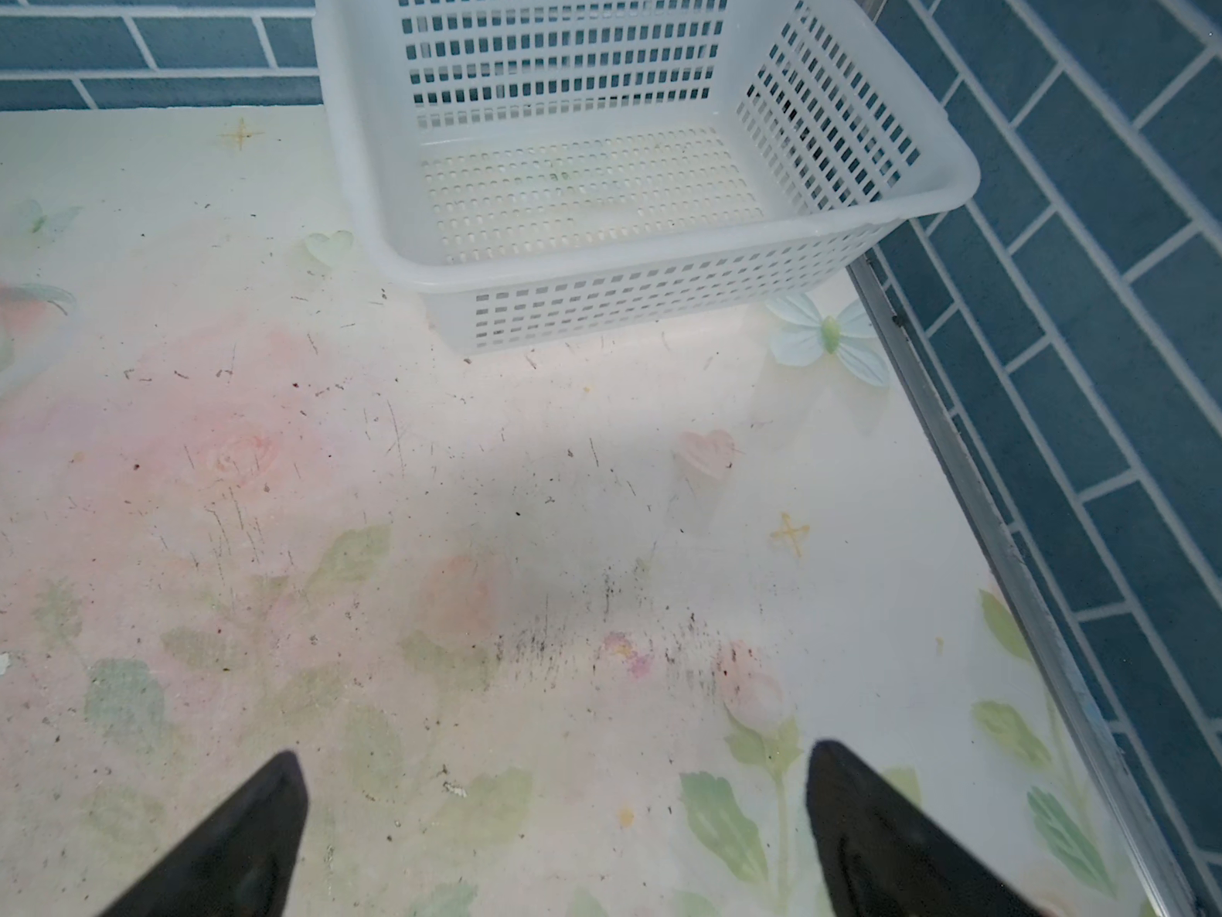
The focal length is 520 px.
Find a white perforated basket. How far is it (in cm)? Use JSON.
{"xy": [598, 270], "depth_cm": 25.0}
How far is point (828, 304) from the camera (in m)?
0.393
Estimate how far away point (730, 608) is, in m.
0.295
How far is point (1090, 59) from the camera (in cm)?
30.2
